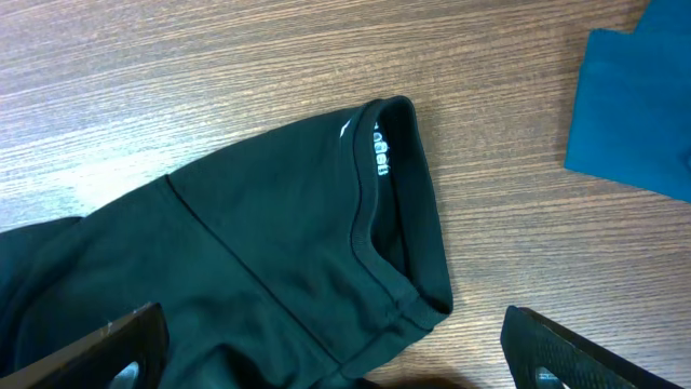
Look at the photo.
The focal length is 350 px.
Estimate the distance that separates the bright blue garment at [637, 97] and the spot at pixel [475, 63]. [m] 0.088 meters.
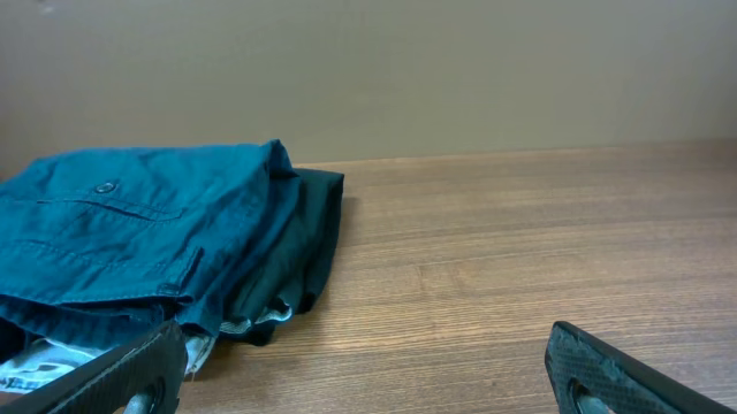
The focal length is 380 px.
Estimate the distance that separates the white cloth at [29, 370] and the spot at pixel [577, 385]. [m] 0.331 meters.
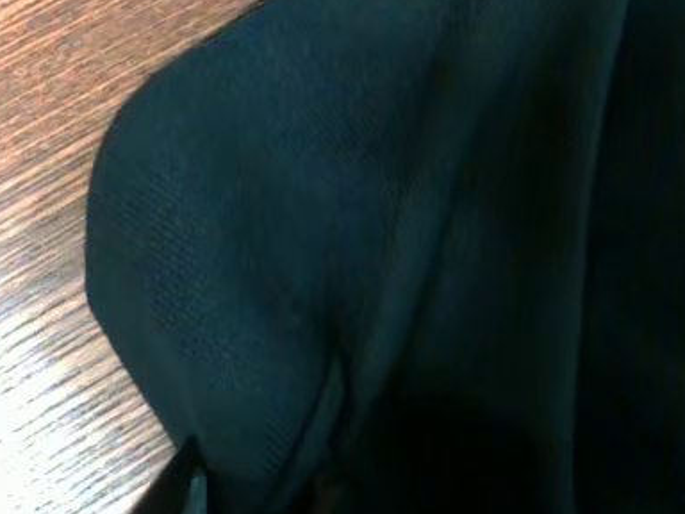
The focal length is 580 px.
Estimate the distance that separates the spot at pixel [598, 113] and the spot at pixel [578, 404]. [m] 0.059 meters.
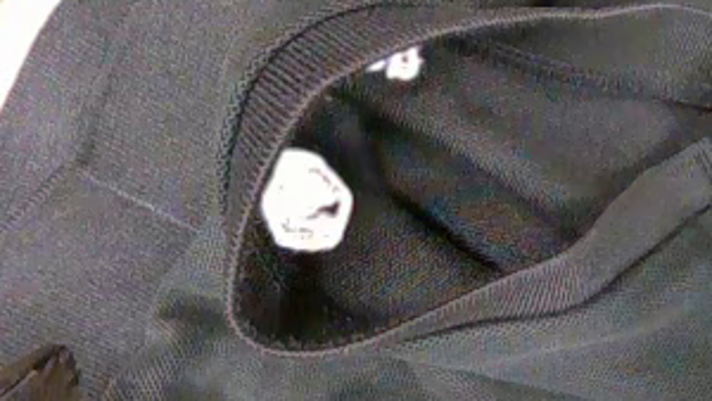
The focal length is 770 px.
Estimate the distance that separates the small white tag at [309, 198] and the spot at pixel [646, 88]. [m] 0.081 meters.
